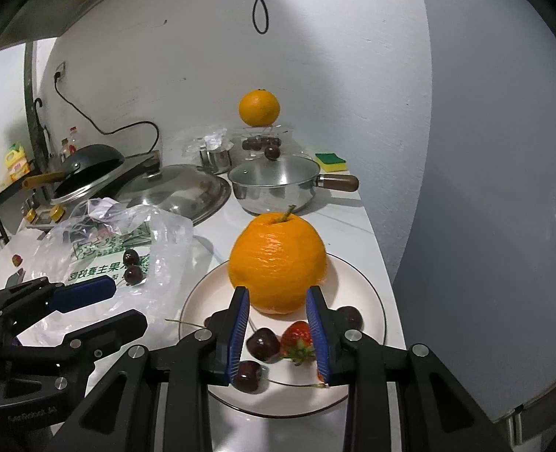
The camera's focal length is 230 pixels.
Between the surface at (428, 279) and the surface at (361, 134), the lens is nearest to the surface at (428, 279).
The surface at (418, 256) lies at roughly 444 millimeters from the camera.
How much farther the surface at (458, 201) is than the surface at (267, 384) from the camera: 141 millimeters.
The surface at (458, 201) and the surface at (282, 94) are 511 millimeters apart.
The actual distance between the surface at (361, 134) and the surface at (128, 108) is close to 795 millimeters.
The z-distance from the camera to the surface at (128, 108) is 606 millimeters.
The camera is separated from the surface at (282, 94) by 559 millimeters.
